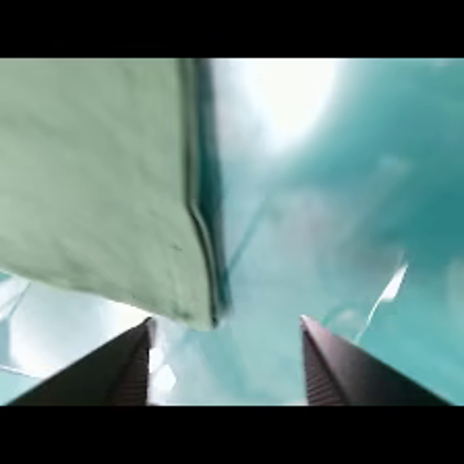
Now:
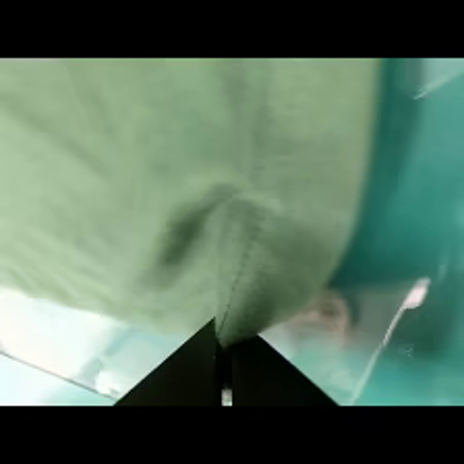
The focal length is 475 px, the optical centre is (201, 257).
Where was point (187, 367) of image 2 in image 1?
on the gripper
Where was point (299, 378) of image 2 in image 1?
on the gripper
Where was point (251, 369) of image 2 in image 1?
on the gripper
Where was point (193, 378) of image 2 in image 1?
on the gripper
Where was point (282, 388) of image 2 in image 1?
on the gripper
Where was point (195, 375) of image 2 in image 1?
on the gripper
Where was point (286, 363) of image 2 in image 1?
on the gripper
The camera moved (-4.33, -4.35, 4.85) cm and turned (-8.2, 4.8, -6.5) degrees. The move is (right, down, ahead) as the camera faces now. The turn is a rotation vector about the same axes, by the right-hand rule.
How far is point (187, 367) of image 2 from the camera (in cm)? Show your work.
Same point in image 1: it moves with the camera, so can't triangulate
Depth ≈ 12.4 cm
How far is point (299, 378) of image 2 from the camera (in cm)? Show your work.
Same point in image 1: it moves with the camera, so can't triangulate
Depth ≈ 11.6 cm
